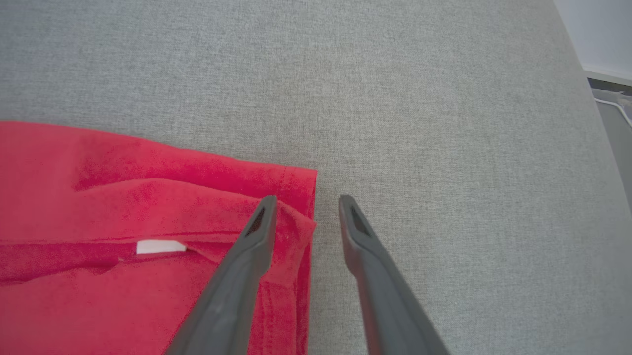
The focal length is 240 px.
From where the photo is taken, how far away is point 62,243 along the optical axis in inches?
4.76

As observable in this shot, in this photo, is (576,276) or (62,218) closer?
(62,218)

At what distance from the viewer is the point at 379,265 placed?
0.072m

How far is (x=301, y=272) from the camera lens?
135 millimetres

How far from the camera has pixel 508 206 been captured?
16.8cm

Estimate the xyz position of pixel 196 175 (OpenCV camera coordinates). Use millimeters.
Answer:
(-67, 0, 137)

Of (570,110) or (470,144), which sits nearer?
(470,144)

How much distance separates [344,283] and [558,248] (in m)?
0.163

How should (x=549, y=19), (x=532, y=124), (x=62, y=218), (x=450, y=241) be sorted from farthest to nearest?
(x=549, y=19), (x=532, y=124), (x=450, y=241), (x=62, y=218)

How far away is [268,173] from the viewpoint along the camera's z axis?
5.51 inches

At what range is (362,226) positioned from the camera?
0.291 feet

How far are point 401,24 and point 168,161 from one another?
19.9 centimetres

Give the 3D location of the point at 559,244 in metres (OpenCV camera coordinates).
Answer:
(0.180, 0.051, 0.170)

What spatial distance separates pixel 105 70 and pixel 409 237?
220 mm

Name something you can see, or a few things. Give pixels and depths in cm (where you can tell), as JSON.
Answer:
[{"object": "small white label", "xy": [160, 246], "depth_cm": 13.0}, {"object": "floor", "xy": [612, 114]}]

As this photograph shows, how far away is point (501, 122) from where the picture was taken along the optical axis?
184 millimetres

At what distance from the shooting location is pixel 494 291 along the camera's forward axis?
0.509ft

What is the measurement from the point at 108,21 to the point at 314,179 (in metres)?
0.179
